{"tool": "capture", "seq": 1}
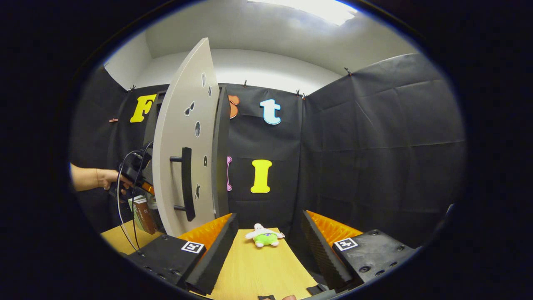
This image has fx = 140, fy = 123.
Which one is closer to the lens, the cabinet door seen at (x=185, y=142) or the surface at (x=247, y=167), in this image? cabinet door seen at (x=185, y=142)
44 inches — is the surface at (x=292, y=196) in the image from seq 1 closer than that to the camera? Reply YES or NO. YES
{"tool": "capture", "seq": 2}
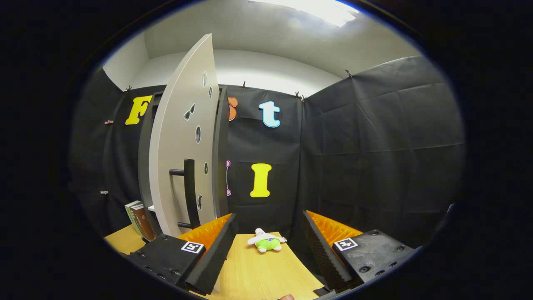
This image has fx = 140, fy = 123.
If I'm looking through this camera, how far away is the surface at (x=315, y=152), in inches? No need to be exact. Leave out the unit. 17
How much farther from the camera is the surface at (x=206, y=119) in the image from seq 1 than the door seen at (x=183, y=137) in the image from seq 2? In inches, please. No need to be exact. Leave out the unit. 3
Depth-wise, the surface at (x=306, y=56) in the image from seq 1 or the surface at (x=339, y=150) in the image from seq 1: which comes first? surface at (x=339, y=150) in the image from seq 1
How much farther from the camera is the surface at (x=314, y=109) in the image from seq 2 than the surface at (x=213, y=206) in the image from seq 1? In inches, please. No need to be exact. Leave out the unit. 11
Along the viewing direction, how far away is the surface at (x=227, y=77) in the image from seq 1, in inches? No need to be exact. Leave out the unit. 22
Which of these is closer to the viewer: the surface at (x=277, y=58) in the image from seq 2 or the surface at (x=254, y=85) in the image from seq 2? surface at (x=254, y=85) in the image from seq 2
